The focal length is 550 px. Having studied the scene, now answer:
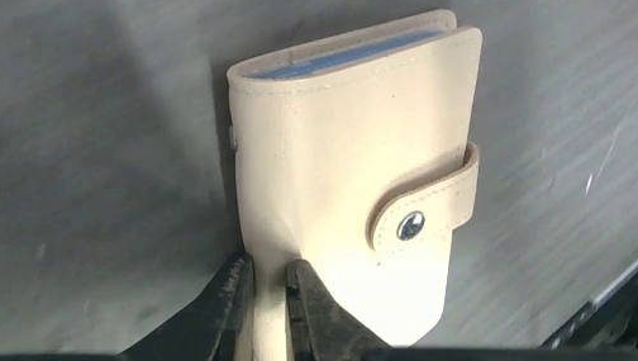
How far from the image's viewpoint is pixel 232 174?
138mm

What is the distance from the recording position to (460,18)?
0.558 ft

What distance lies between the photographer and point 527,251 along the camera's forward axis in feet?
0.85

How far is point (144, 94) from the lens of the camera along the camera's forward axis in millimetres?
116

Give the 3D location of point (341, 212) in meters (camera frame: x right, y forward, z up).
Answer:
(0.005, 0.141, -0.008)

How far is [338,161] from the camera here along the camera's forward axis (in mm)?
134

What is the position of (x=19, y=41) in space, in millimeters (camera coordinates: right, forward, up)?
(-55, 97, 26)

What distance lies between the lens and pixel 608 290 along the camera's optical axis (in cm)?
34.7

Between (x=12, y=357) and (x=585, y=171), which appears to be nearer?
(x=12, y=357)

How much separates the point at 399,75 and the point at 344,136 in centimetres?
2.0

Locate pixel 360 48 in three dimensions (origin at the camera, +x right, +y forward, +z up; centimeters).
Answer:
(1.0, 14.0, 3.3)

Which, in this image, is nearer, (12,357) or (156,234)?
(12,357)

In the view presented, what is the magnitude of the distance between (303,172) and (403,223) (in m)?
0.04

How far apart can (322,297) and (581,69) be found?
0.557ft

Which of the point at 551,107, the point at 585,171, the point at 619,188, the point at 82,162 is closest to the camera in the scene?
the point at 82,162

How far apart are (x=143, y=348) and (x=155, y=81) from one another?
0.06m

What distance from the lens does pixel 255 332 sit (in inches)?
6.09

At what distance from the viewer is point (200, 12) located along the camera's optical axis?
4.61 inches

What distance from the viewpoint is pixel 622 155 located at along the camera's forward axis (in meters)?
0.28

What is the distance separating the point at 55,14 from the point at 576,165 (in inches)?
8.95

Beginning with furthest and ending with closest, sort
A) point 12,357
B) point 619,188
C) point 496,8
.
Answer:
point 619,188, point 496,8, point 12,357

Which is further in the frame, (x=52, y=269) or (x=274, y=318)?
(x=274, y=318)

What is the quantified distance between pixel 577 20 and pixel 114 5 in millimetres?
174
